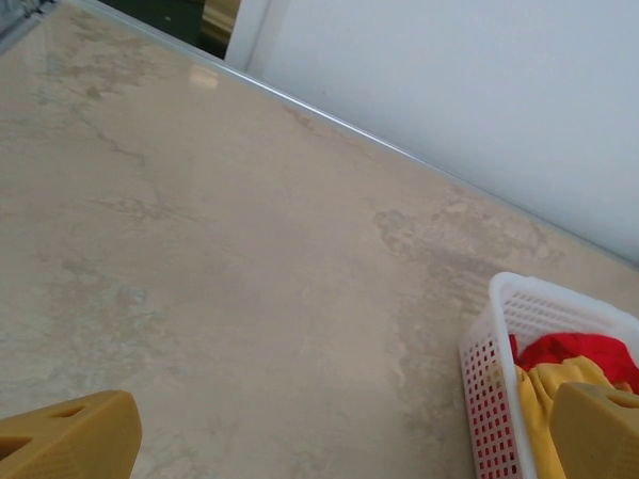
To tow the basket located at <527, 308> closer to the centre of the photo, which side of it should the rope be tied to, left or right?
left

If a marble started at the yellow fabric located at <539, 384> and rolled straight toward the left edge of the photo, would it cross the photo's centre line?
yes

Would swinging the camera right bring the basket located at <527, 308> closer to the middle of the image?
yes

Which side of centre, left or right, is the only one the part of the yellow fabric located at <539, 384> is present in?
right

